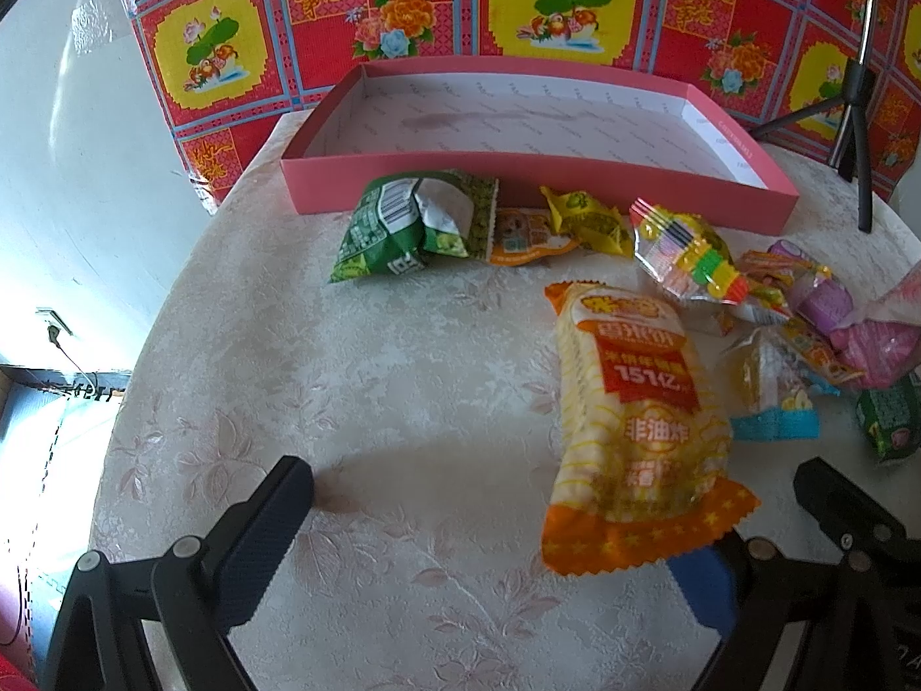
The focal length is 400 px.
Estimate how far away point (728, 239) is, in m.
0.18
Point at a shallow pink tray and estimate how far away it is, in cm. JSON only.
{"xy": [621, 135], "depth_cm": 23.8}
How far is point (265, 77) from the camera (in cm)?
25.3
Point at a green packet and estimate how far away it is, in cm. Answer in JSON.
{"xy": [406, 215], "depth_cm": 13.5}
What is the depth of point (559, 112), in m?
0.26
